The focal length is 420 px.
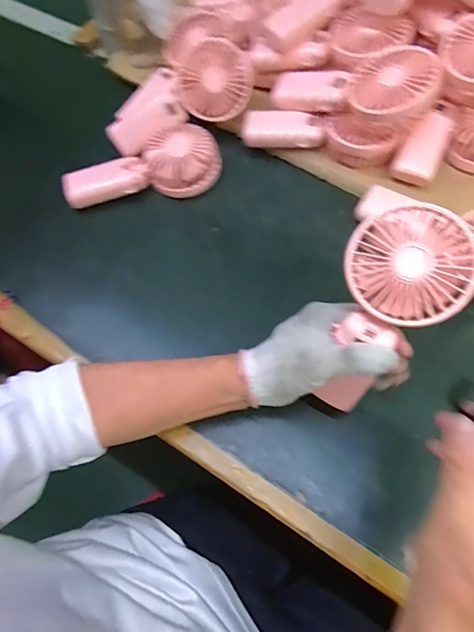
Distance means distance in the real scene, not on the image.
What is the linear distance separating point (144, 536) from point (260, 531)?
0.201 metres

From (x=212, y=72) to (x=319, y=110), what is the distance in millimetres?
137

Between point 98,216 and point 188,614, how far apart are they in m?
0.445

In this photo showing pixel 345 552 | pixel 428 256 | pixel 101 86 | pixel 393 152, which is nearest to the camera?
pixel 428 256

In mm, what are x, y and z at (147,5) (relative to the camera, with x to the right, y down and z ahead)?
(-102, -355, 470)

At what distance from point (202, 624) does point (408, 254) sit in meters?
0.382

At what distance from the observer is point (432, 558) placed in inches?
9.98

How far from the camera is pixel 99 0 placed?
537 millimetres

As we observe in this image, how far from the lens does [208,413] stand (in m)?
0.371

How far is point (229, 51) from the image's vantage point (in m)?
0.491

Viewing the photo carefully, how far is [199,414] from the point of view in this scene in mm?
372

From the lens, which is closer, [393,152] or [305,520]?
[305,520]

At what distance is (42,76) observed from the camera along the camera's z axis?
666 mm

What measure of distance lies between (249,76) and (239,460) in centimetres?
44.2

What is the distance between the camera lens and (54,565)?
340mm

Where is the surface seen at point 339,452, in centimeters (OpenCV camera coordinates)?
(9.5, 12.7, 39.3)

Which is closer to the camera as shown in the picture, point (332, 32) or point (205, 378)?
point (205, 378)

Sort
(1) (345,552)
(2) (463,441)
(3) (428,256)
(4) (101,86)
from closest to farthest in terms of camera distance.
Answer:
(2) (463,441) → (3) (428,256) → (1) (345,552) → (4) (101,86)

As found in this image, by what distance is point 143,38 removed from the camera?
0.536m

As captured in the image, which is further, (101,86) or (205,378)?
(101,86)

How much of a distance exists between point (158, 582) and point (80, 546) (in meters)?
0.087

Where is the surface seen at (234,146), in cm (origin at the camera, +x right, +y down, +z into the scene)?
(-0.4, -22.0, 53.6)

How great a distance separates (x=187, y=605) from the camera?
0.407 meters
